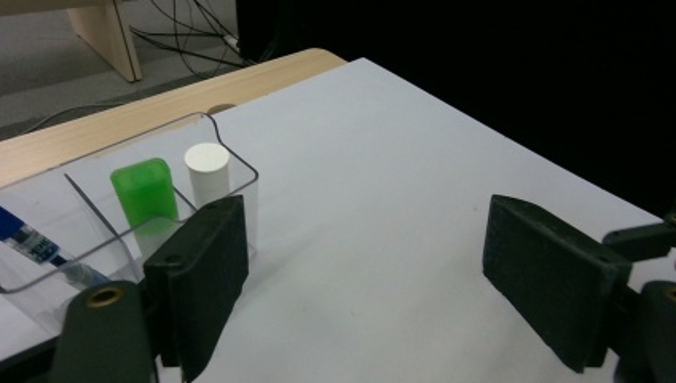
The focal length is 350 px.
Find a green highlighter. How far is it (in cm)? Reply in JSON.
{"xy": [142, 179], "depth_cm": 15.4}
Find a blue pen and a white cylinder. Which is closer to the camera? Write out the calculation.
Blue pen: at (19, 235), depth: about 16.3 cm
White cylinder: at (208, 155), depth: about 21.6 cm
Depths: 16.3 < 21.6
Answer: blue pen
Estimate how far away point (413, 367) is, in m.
0.235
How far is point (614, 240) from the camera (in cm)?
20.1
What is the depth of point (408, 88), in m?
0.507
